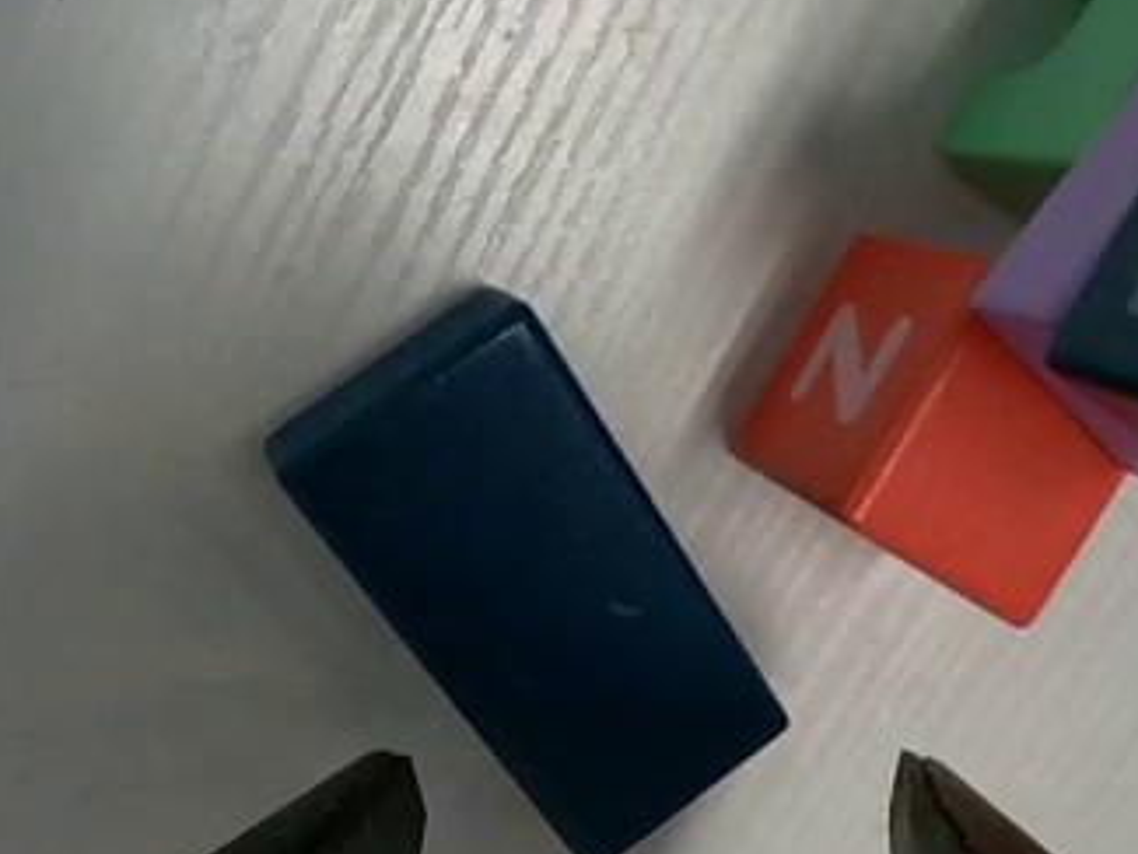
Operator: Tap the red-orange block at (898, 414) on its right side, camera view. Does the red-orange block at (898, 414) end up closer or farther, relative to the blue brick at (463, 474)?
Robot: closer
Operator: If a vertical crop line were drawn between the blue brick at (463, 474) and the red-orange block at (898, 414), which side, left or right, should you keep to retain the blue brick at (463, 474)?
Robot: left
